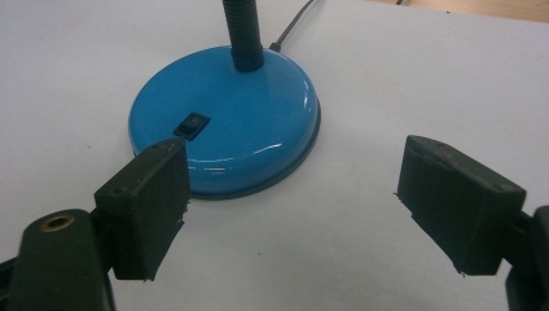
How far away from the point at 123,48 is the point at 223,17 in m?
0.113

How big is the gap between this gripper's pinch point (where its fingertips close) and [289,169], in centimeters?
7.2

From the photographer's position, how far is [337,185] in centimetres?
18.0

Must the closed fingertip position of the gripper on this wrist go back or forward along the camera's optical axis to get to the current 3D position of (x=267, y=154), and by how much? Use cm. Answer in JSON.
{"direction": "forward", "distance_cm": 6.1}

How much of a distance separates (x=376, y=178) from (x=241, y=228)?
0.299 ft

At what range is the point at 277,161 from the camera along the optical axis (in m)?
0.176

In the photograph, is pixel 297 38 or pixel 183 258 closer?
pixel 183 258

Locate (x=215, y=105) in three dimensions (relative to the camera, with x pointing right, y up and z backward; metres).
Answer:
(-0.041, 0.034, -0.195)

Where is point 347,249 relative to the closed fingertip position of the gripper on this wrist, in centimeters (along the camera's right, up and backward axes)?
(3.2, -4.6, -4.4)

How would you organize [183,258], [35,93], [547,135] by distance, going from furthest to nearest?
1. [35,93]
2. [547,135]
3. [183,258]

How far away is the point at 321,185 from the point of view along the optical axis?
0.593ft

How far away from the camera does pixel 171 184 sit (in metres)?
0.084

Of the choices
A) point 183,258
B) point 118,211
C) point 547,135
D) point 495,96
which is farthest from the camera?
point 495,96

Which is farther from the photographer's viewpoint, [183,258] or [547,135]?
[547,135]

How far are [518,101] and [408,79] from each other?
8.1 centimetres

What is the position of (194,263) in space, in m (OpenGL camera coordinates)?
(-0.044, -0.060, -0.156)

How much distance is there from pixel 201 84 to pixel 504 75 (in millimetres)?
249

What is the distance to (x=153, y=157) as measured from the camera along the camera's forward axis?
0.084m

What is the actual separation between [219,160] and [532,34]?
0.318 metres

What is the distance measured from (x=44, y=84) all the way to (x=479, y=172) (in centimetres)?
33.5

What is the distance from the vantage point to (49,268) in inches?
2.03

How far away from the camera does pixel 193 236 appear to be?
0.165m

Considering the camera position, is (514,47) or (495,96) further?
(514,47)

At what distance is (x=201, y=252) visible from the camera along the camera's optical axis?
15.9 cm

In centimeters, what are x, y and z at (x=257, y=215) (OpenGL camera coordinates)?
(-1.0, -3.7, -17.1)

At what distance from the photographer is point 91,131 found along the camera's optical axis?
221 millimetres

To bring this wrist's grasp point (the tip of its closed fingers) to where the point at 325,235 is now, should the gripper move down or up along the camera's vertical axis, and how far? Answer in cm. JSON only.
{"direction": "down", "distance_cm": 3.9}
